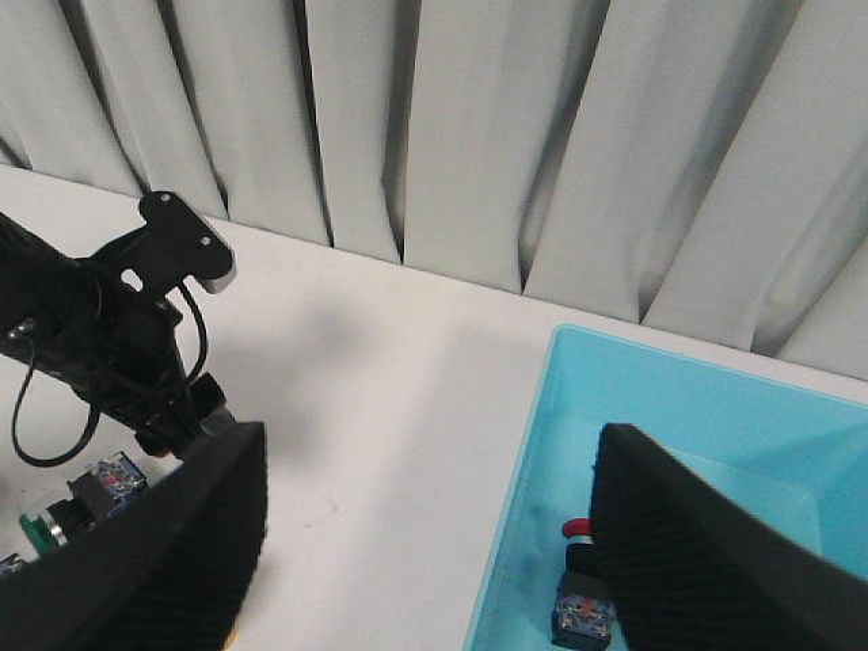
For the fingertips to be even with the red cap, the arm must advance 27.7 cm.
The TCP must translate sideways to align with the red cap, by 9.2 cm to the right.
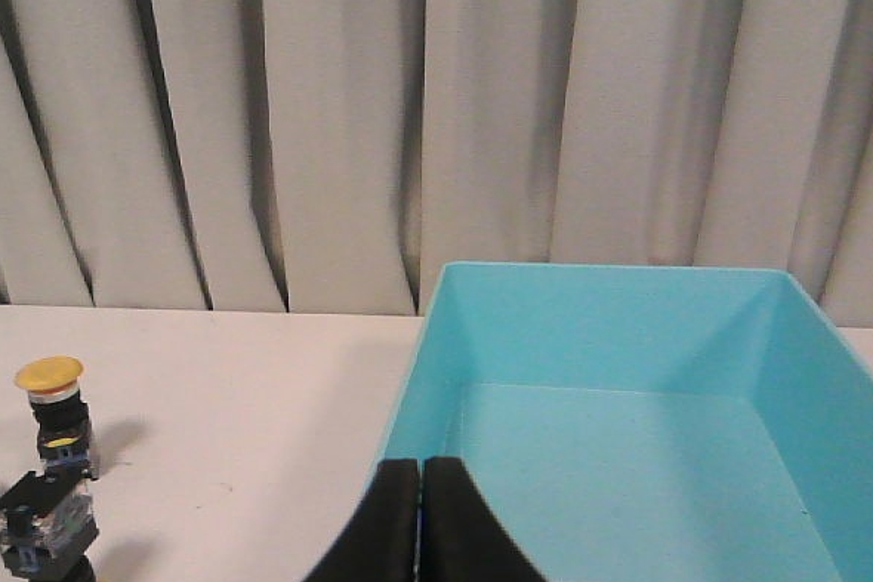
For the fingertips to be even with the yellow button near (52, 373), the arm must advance 31.1 cm.
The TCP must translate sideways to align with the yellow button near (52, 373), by 22.3 cm to the left.
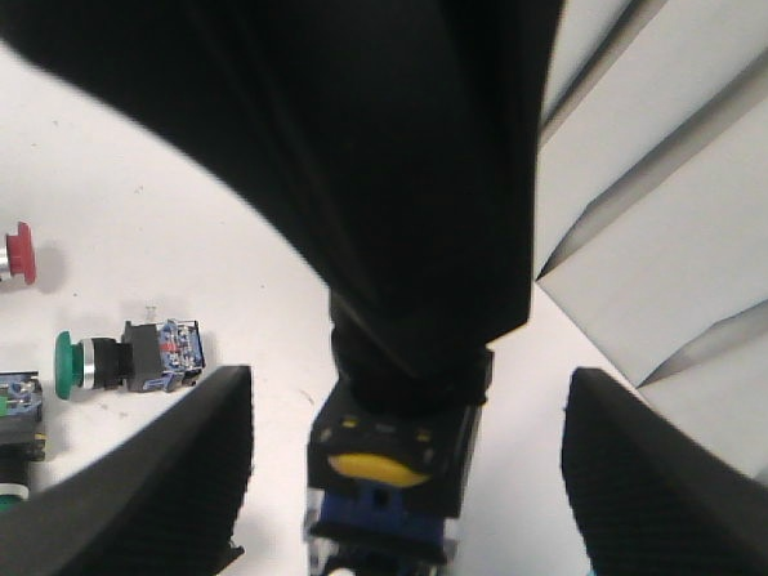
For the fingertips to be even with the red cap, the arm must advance 25.3 cm.
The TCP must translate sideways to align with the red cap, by 22.9 cm to the left.
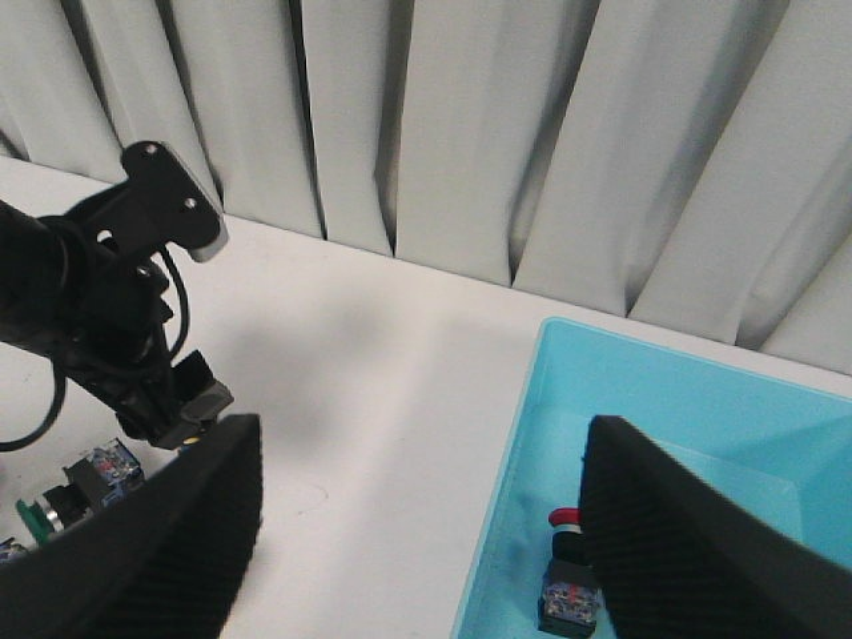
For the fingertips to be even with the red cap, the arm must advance 27.6 cm.
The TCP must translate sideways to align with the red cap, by 9.6 cm to the right.
